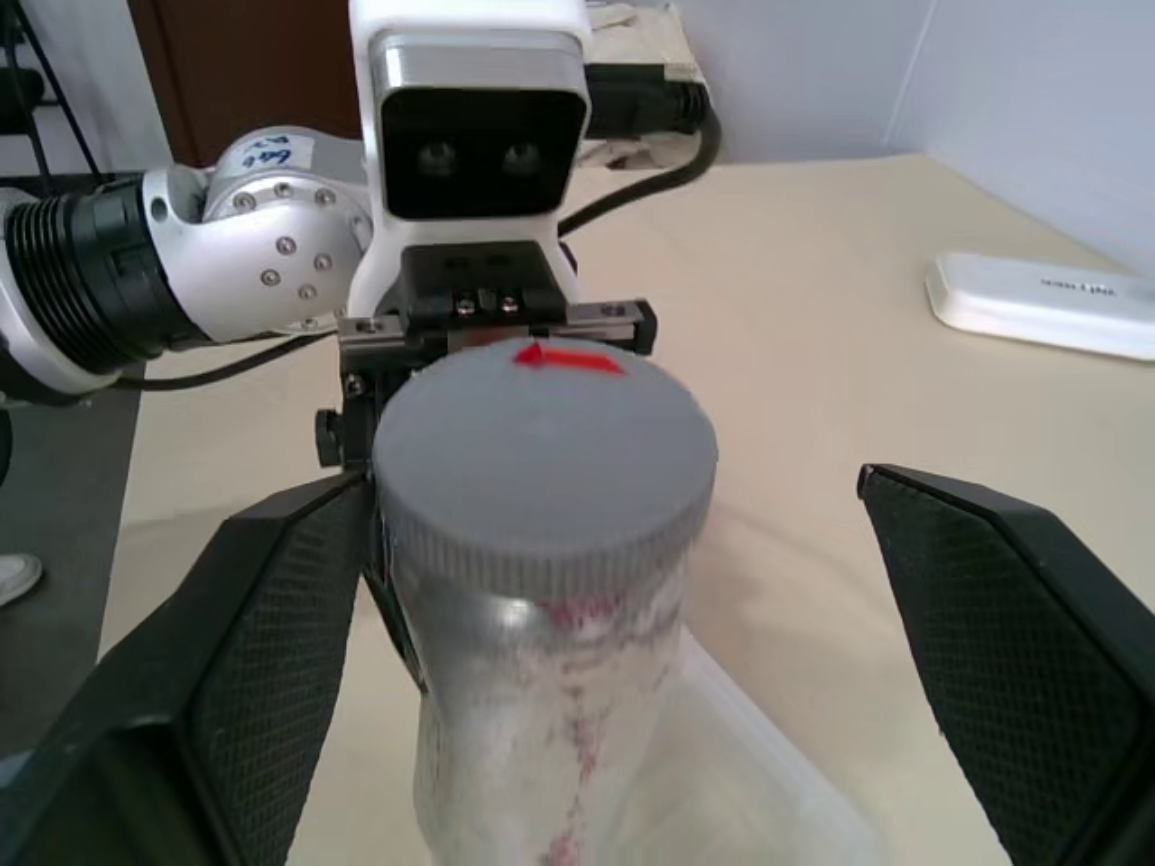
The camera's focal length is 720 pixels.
open gripper how much for the grey lid seen at 544,482 in millimeters? No need to be exact. Digits only.
45
Based on this photo, what's the distance between the red strip seen at 535,356 and the grey lid seen at 544,482 in millimeters? No need to be exact. Digits only.
29
